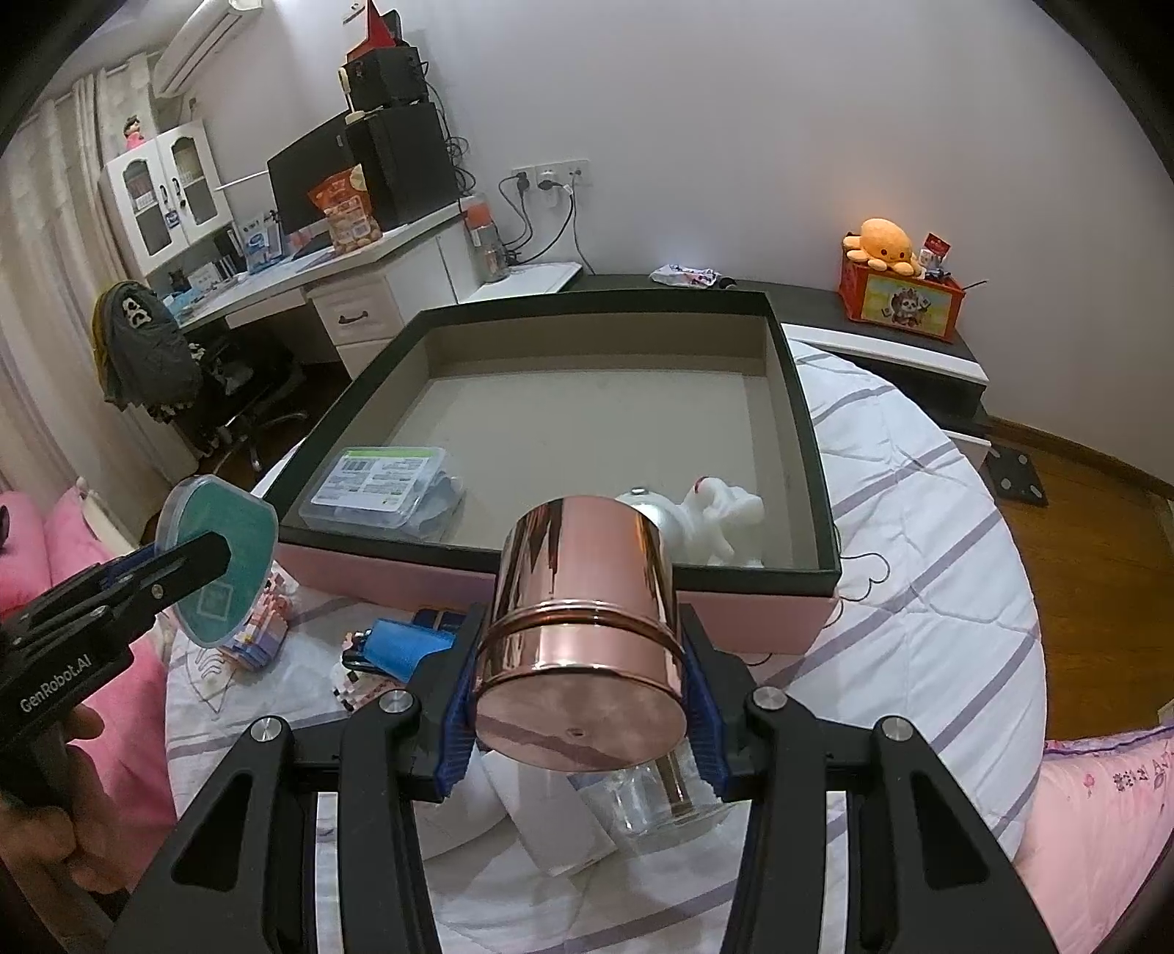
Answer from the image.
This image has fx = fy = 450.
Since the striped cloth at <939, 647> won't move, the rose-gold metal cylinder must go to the right in the image to meet it.
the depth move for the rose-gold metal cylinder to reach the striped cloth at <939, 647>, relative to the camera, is farther
